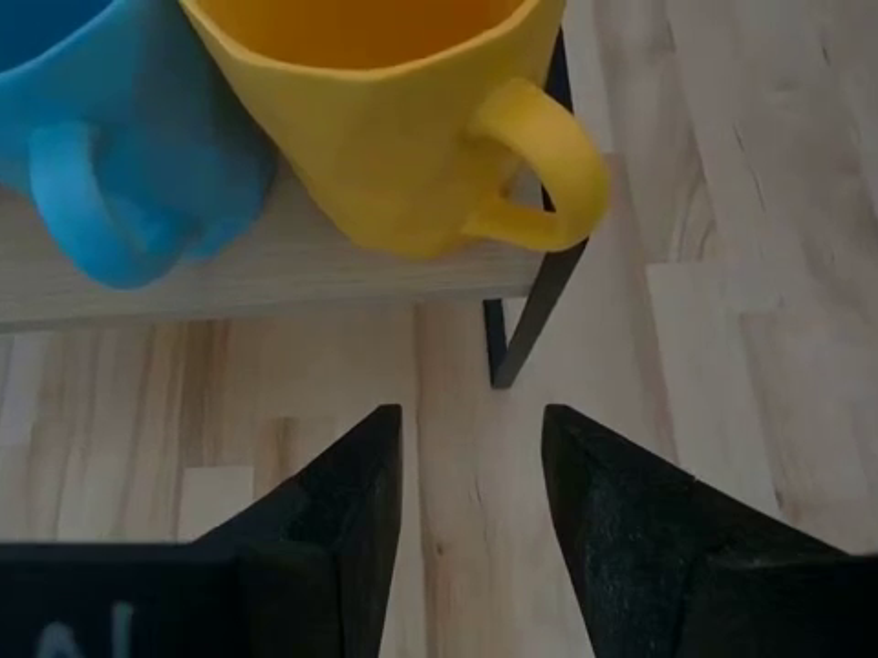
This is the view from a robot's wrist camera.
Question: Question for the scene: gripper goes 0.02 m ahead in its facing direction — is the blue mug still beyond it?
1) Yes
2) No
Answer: 1

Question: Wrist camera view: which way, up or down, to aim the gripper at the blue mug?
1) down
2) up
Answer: 2

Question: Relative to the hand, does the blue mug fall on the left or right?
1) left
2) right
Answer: 1

